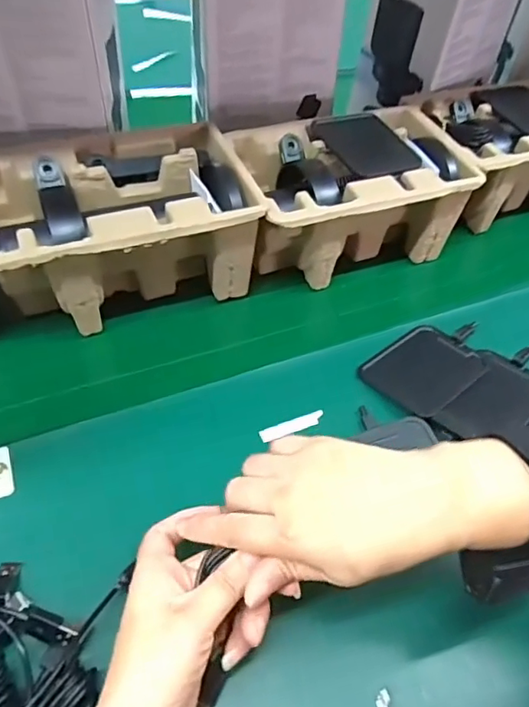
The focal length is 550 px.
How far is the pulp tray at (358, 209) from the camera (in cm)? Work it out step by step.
Edges: (259, 225), (485, 174)
True size ≈ 23.9 cm
Size in the image = √((485 - 259)² + (225 - 174)²) = 232 px
Distance from the camera = focal length × true size / size in the image = 550 × 23.9 / 232 = 56.7 cm
